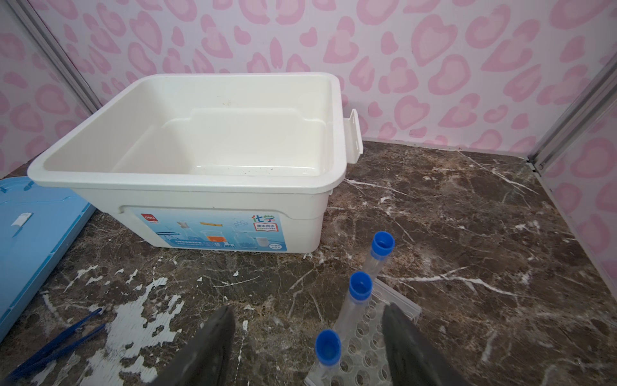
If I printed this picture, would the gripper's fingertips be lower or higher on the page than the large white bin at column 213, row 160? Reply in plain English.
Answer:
In the picture, the gripper's fingertips appear lower than the large white bin at column 213, row 160.
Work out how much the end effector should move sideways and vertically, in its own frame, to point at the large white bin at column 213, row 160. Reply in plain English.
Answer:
The in-plane displacement from the gripper axis to the large white bin at column 213, row 160 amounts to 19 cm left and 6 cm down.
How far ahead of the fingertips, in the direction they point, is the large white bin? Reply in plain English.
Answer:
Along the gripper's pointing direction, the large white bin lies ahead of the fingertips by 37 cm.
